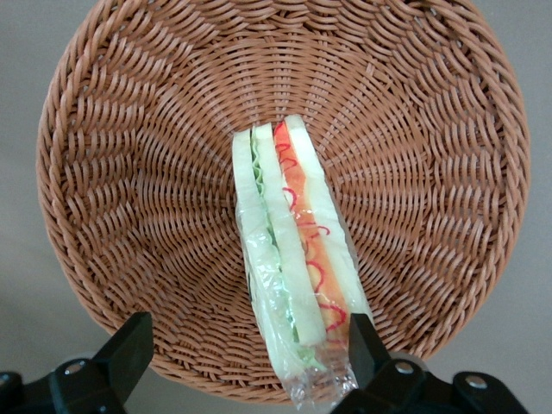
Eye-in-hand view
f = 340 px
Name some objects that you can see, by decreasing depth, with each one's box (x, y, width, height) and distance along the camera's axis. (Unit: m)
1. brown wicker basket: [37, 0, 493, 403]; 0.230 m
2. wrapped sandwich: [232, 116, 140, 288]; 0.157 m

